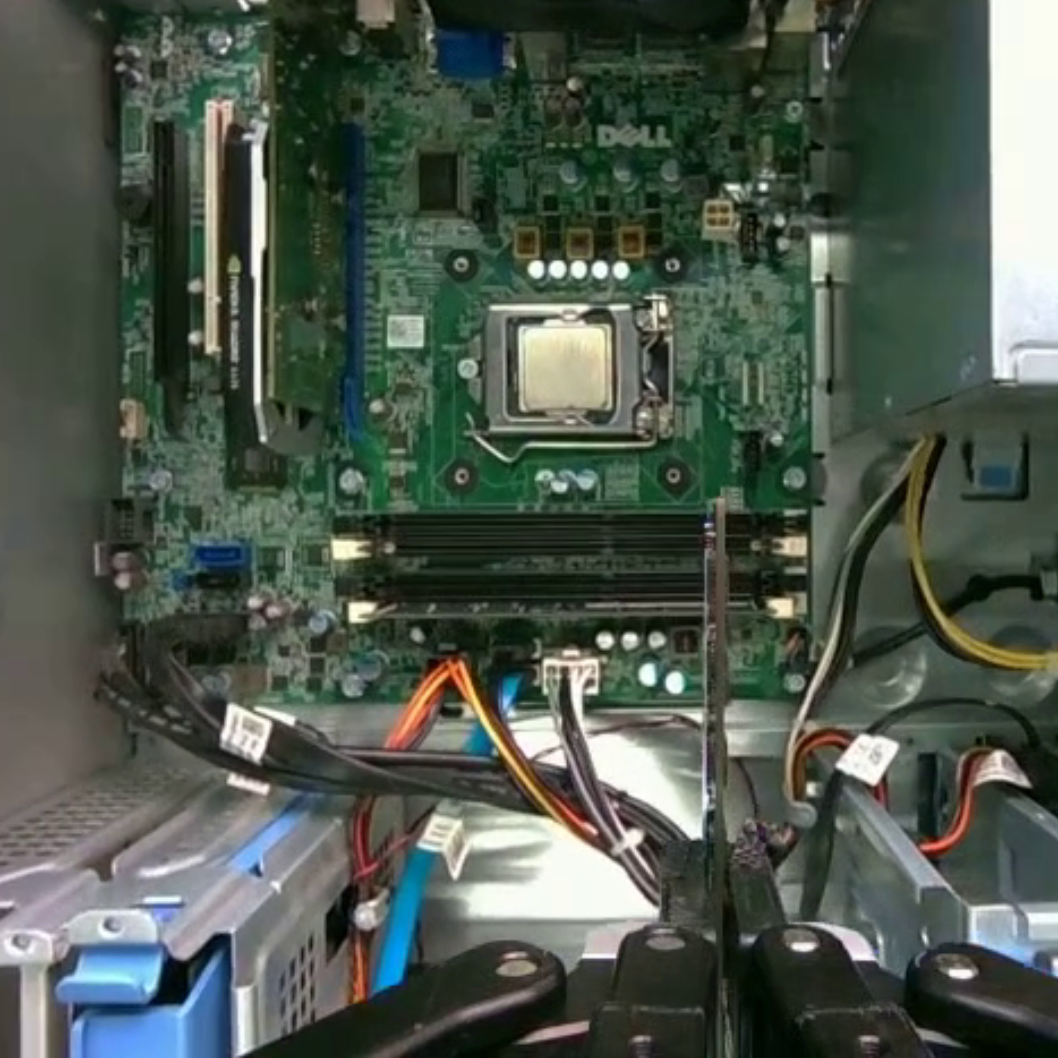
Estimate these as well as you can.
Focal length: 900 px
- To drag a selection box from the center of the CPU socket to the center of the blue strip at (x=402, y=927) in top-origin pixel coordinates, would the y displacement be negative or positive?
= positive
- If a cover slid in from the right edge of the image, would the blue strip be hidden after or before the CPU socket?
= after
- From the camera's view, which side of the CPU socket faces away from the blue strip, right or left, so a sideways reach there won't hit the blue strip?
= right
